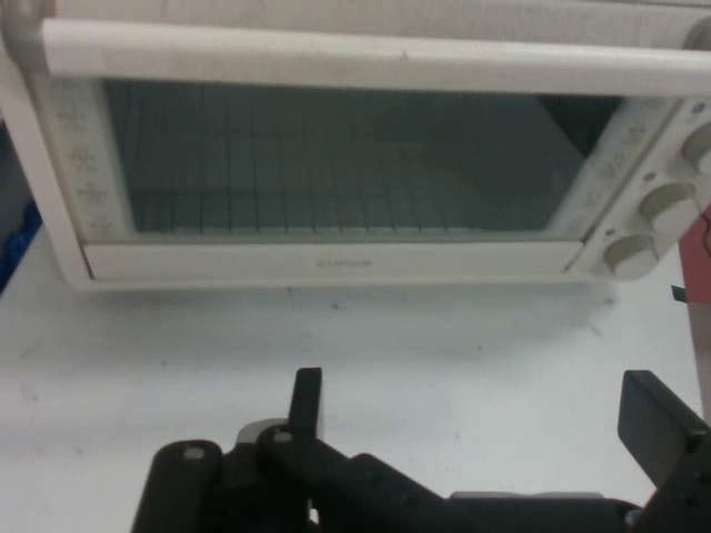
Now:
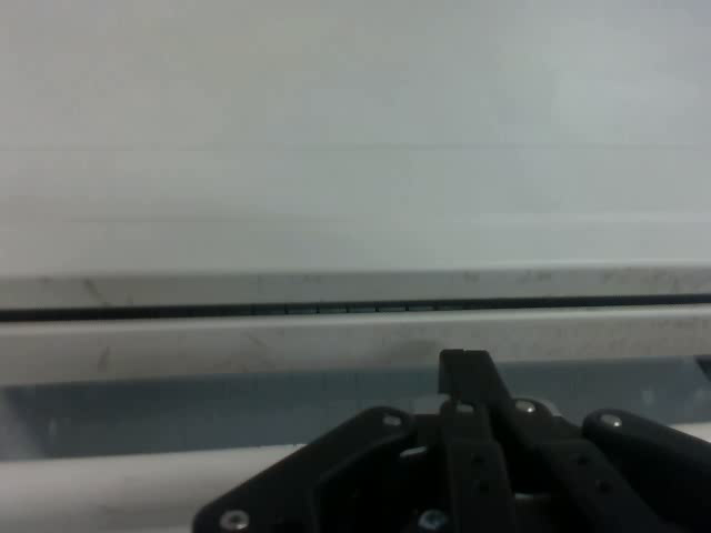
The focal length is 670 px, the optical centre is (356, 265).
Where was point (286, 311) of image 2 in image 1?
out of view
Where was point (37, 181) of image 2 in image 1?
out of view
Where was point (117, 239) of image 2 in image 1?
out of view
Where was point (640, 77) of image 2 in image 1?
out of view
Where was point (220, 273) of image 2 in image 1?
out of view
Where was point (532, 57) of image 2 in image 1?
out of view
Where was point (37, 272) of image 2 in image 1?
out of view
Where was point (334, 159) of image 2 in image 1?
out of view
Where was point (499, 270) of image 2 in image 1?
out of view
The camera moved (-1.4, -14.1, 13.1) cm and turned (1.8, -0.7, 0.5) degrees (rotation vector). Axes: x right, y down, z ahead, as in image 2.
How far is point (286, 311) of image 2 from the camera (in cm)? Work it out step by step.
Match in image 1: out of view, so can't triangulate
Estimated depth ~ 20.7 cm
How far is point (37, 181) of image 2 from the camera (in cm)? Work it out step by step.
Match in image 1: out of view, so can't triangulate
Estimated depth ~ 20.4 cm
